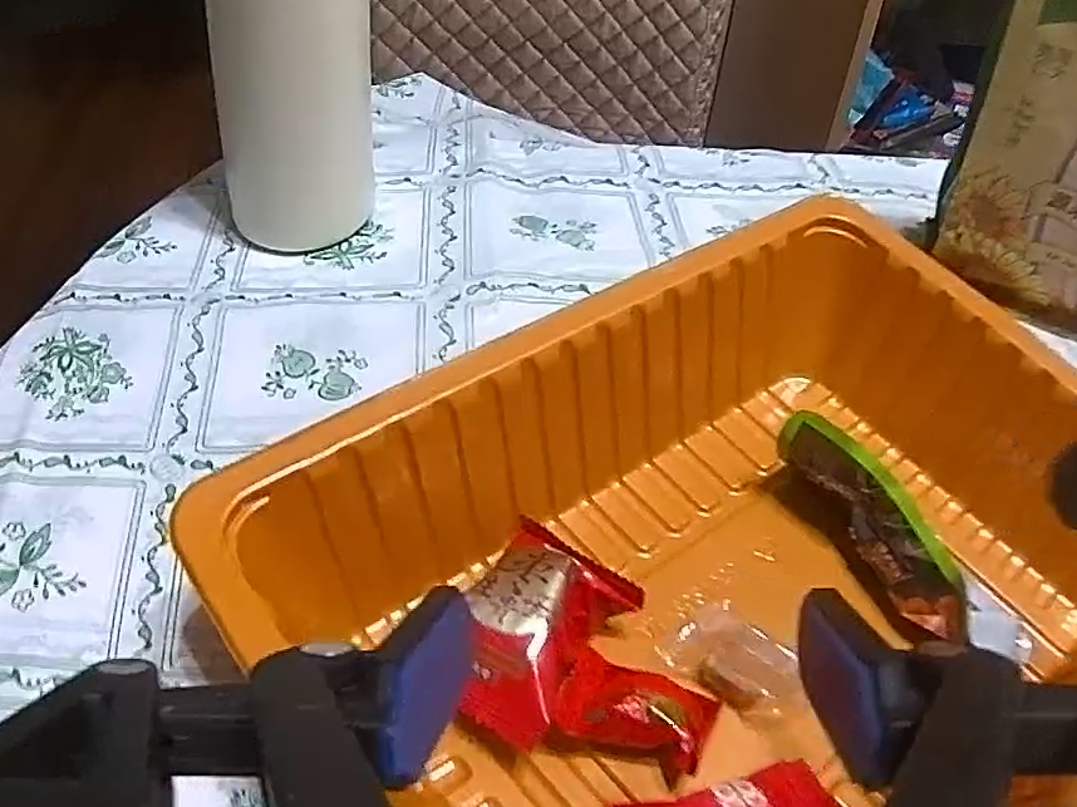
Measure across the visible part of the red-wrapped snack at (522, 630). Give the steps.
Real size ≈ 3.6 cm
Edge pixels: (466, 589), (568, 664)
Apparent size = √((568 − 466)² + (664 − 589)²) = 127 px
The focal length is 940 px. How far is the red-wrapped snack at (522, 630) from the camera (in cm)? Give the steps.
Distance = focal length × real size ÷ apparent size = 940 × 3.6 ÷ 127 = 26.6 cm
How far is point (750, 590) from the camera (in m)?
0.307
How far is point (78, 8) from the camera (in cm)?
209.1
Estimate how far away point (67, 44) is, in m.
1.949
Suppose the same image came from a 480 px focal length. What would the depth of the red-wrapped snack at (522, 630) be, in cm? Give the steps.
Distance = focal length × real size ÷ apparent size = 480 × 3.6 ÷ 127 = 13.6 cm
